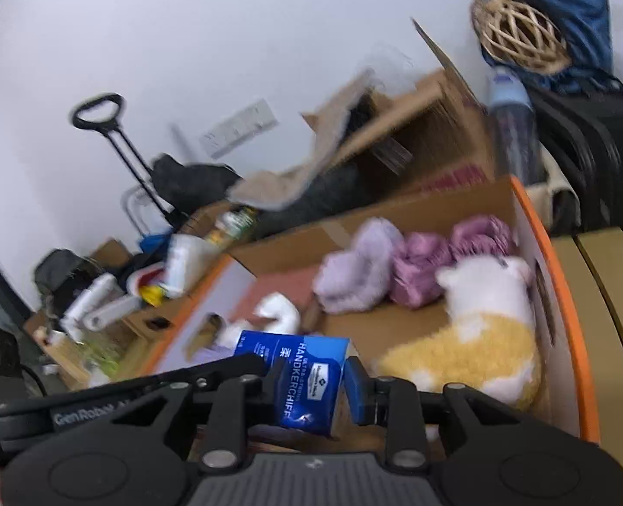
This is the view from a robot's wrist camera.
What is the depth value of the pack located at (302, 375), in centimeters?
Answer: Close to 14.0 centimeters.
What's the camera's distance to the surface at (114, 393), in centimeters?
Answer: The camera is 9.2 centimeters from the surface at (114, 393).
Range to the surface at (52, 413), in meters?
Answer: The depth is 0.072 meters.
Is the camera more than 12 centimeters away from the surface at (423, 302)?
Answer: yes
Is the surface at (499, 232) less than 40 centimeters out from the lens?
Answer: yes
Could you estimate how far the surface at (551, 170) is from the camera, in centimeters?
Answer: Roughly 28.1 centimeters.
